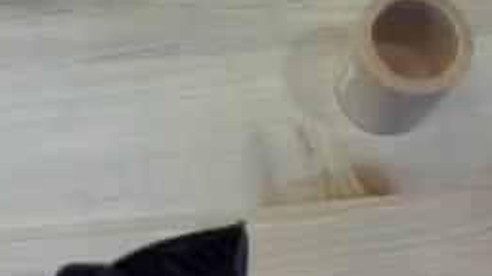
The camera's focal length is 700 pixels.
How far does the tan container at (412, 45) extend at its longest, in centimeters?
close to 7.8 centimeters
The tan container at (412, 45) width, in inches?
roughly 2.2 inches
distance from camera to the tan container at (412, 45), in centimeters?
I'd estimate 36.9 centimeters.
